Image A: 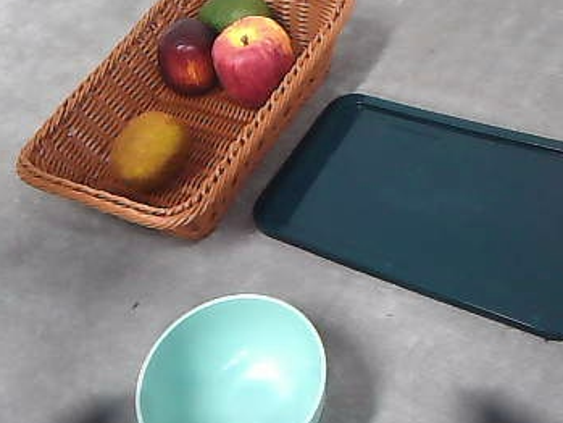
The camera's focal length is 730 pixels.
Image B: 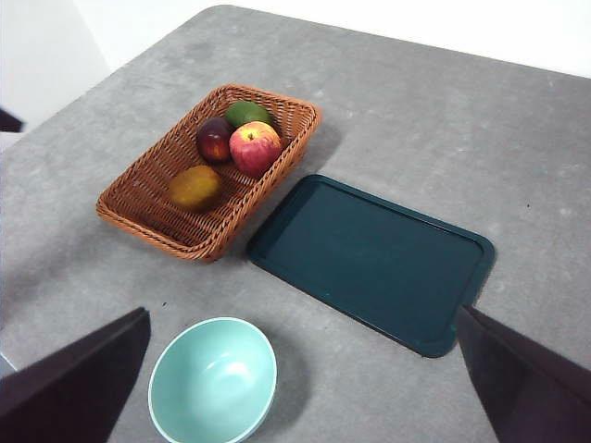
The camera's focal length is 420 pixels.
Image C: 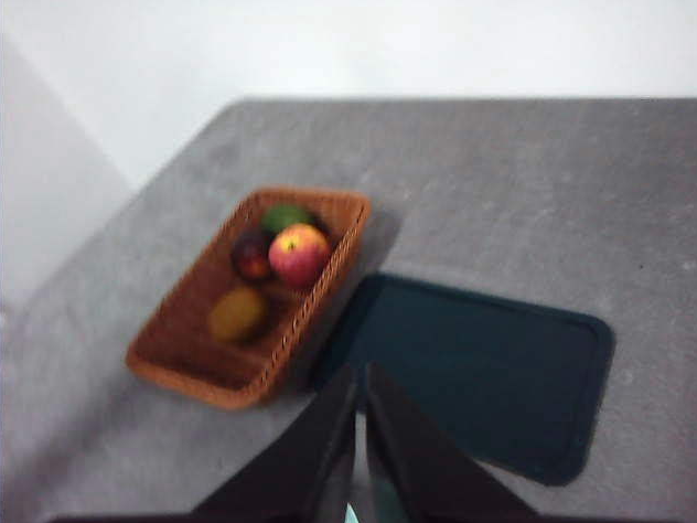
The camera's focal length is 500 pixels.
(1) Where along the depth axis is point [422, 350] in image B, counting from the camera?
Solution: ~42.1 cm
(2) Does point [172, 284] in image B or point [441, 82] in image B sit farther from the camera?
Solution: point [441, 82] in image B
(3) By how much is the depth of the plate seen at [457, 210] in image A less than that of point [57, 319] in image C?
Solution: 18.1 cm
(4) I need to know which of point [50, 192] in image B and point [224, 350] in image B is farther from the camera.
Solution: point [50, 192] in image B
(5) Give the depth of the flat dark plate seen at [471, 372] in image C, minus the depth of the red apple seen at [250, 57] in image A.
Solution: -14.2 cm
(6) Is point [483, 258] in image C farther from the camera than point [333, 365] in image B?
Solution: yes
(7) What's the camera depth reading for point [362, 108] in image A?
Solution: ~63.7 cm
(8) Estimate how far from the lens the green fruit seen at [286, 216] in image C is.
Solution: ~61.2 cm
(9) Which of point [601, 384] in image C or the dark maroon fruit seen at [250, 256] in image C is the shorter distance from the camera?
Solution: point [601, 384] in image C
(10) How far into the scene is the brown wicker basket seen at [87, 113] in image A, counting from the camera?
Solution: ~64.8 cm
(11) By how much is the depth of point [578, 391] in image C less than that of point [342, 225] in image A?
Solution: 13.3 cm
